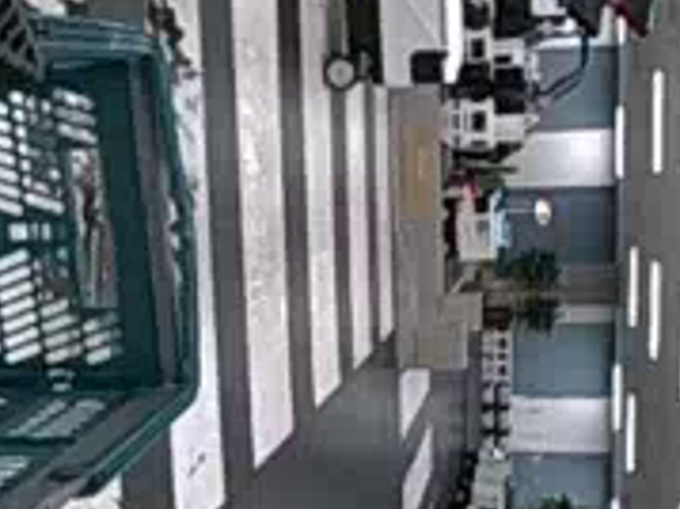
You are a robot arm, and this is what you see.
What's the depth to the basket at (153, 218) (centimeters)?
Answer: Estimated at 44.4 cm.
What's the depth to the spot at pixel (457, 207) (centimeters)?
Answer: Estimated at 908.2 cm.
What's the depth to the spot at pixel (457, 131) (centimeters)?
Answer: Estimated at 901.8 cm.
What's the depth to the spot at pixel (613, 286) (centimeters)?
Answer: Estimated at 1344.7 cm.
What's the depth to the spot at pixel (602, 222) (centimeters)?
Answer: Estimated at 1338.4 cm.
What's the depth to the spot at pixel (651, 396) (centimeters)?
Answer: Estimated at 1033.6 cm.
